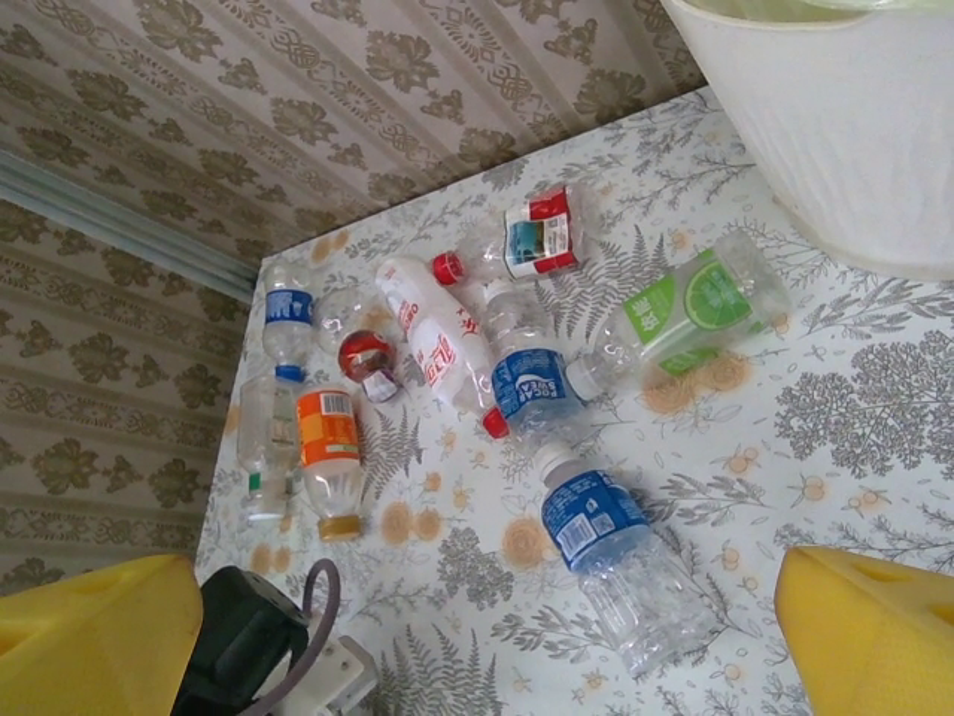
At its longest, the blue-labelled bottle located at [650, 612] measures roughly 16.3 cm.
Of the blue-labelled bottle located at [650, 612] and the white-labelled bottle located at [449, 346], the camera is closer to the blue-labelled bottle.
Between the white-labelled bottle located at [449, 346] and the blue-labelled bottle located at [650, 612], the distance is 27.2 cm.
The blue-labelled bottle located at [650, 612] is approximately 5.8 cm in width.
